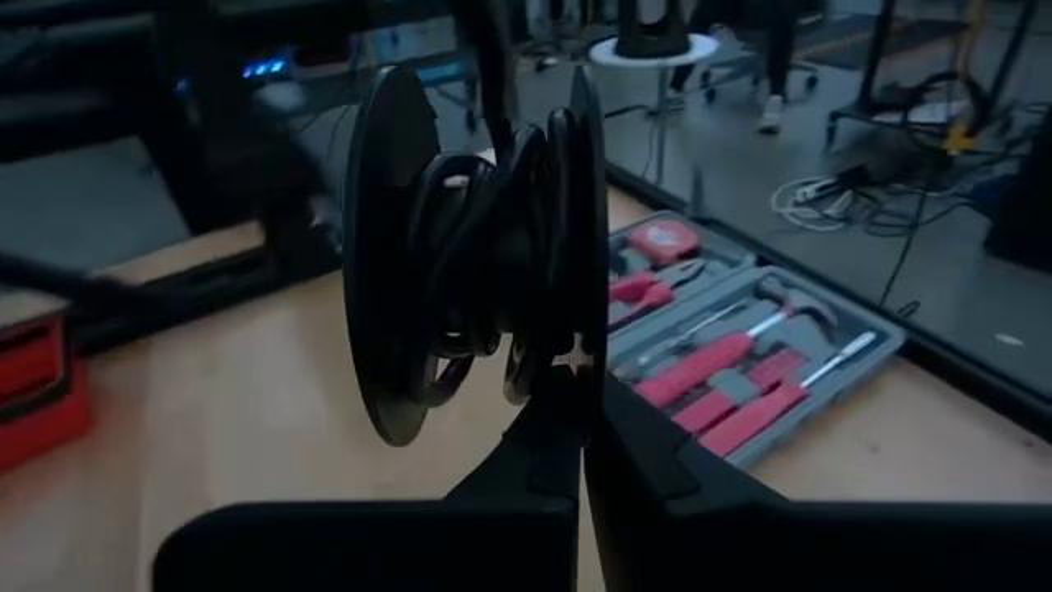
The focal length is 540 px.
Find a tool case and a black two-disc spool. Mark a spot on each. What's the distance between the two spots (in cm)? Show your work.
Tool case: pixel (743, 410), depth ≈ 34.4 cm
Black two-disc spool: pixel (477, 232), depth ≈ 10.6 cm
Gap in the image plane ≈ 17.1 cm
Depth gap = 34.4 - 10.6 = 23.8 cm
Distance = √(gap in the image plane² + depth gap²) = √(17.1² + 23.8²) = 29.3 cm
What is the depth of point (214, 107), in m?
0.43
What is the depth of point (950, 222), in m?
1.97
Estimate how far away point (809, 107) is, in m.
3.03
